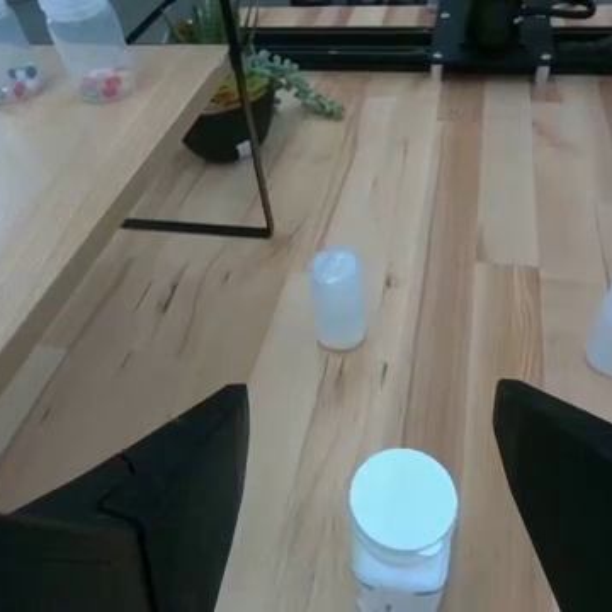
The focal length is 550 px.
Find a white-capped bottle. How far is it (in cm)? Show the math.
Location: (403, 517)
Edge pixels: (352, 530), (453, 530)
Apparent size = 453 - 352 = 101 px
Real size ≈ 3.5 cm
Depth = focal length * real size / apparent size = 550 * 3.5 / 101 = 19.1 cm
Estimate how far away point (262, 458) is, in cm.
31.1
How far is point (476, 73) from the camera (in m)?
0.59
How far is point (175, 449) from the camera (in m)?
0.07
